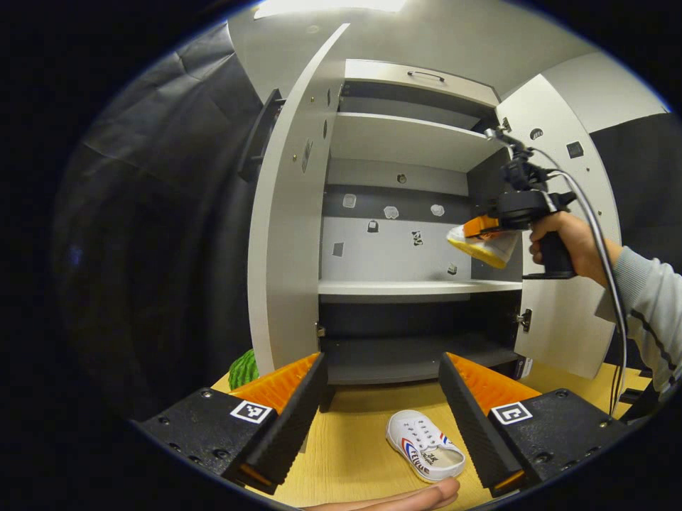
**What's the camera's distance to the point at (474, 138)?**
About 44.9 cm

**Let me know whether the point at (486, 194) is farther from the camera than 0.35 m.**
Yes

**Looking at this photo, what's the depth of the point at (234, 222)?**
About 83.5 cm

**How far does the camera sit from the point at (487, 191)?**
About 53.9 cm

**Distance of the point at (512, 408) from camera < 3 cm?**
No

